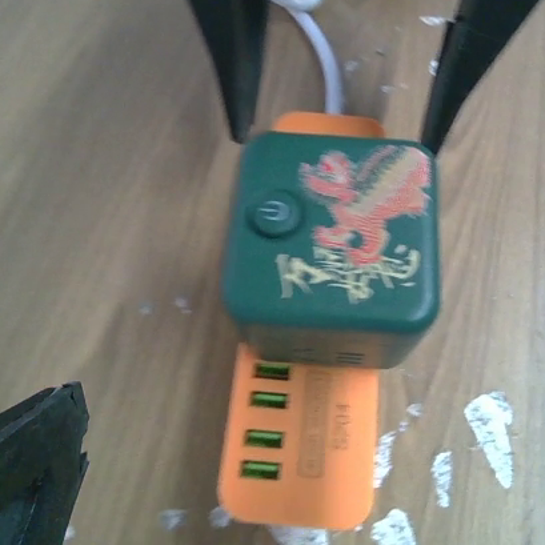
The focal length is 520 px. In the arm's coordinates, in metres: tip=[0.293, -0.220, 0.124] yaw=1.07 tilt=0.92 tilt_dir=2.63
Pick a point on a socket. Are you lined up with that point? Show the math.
Socket: pixel (300, 452)
Going straight down, the gripper lands at: (326, 453)
Error right in the picture ≈ -0.009 m
Error up in the picture ≈ 0.001 m
Picture right, in the arm's axes = (cos(yaw), sin(yaw)) = (cos(1.07), sin(1.07)) = (0.480, 0.877)
Picture up, in the arm's axes = (-sin(yaw), cos(yaw)) = (-0.877, 0.480)
Move = error right × picture right + error up × picture up = -0.009 × (0.480, 0.877) + 0.001 × (-0.877, 0.480) = (-0.005, -0.007) m
Target = tip + move = (0.293, -0.220) + (-0.005, -0.007) = (0.288, -0.227) m
Length of the move = √((-0.005)² + (-0.007)²) = 0.009 m
Lined up (within 0.02 m)? 0.009 < 0.02, so yes
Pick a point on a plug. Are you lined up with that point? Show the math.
Plug: pixel (337, 245)
Going straight down, the gripper lands at: (326, 453)
Error right in the picture ≈ 0.003 m
Error up in the picture ≈ 0.044 m
Picture right, in the arm's axes = (cos(yaw), sin(yaw)) = (cos(1.07), sin(1.07)) = (0.480, 0.877)
Picture up, in the arm's axes = (-sin(yaw), cos(yaw)) = (-0.877, 0.480)
Move = error right × picture right + error up × picture up = 0.003 × (0.480, 0.877) + 0.044 × (-0.877, 0.480) = (-0.037, 0.024) m
Target = tip + move = (0.293, -0.220) + (-0.037, 0.024) = (0.256, -0.196) m
Length of the move = √((-0.037)² + 0.024²) = 0.044 m
Lined up (within 0.02 m)? 0.044 ≥ 0.02, so no
